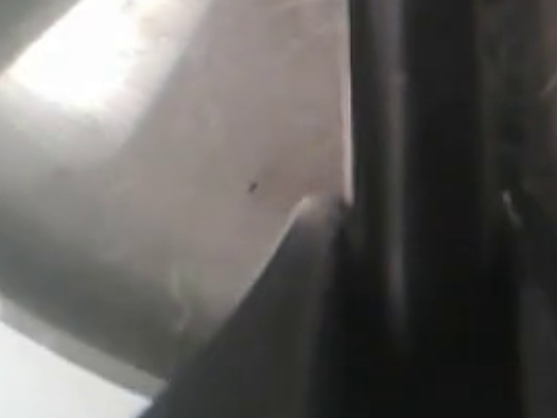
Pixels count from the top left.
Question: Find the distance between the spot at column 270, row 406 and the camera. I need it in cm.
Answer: 8.8 centimeters from the camera.

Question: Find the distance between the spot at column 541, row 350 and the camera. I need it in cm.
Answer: 9.7 centimeters from the camera.

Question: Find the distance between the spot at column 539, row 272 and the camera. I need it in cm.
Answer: 10.4 centimeters from the camera.

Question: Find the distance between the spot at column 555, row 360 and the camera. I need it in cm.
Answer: 9.2 centimeters from the camera.

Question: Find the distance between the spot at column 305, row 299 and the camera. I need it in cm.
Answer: 10.3 centimeters from the camera.

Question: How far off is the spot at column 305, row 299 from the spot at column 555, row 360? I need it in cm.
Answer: Best guess: 2.5 centimeters.

